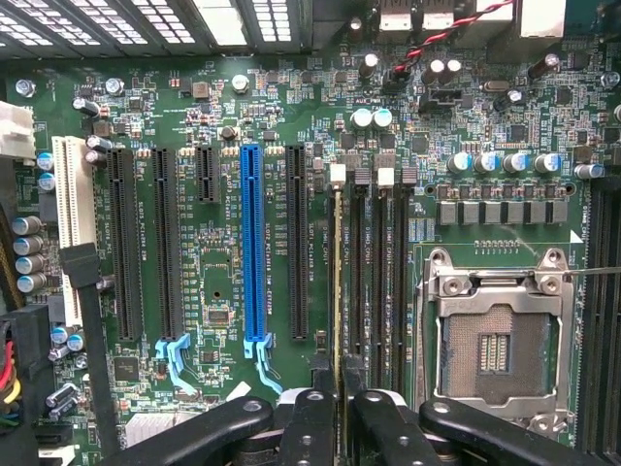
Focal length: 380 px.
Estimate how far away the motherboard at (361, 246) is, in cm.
18.1
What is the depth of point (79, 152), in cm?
17.0
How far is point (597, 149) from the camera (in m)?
0.179
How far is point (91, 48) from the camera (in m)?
0.166
